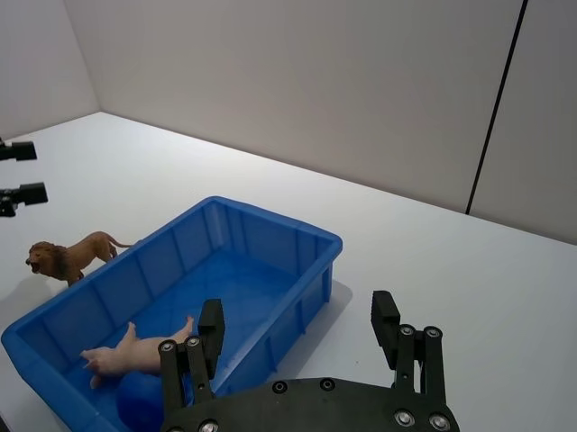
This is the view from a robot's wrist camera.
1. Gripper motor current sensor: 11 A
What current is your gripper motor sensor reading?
11 A
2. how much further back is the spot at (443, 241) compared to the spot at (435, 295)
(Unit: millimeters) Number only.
70
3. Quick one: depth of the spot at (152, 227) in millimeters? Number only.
512
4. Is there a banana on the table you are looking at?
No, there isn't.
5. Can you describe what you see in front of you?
I see a blue plastic bin on a white surface, with a pink toy pig and a blue object inside it. A brown toy lion stands outside the bin on the left. My black gripper fingers are at the bottom, and part of another black device shows at the left edge.
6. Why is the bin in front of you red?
It isn't red; it's blue.
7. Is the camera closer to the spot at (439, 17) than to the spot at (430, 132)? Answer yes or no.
Yes.
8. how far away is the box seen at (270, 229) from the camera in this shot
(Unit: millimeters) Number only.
389
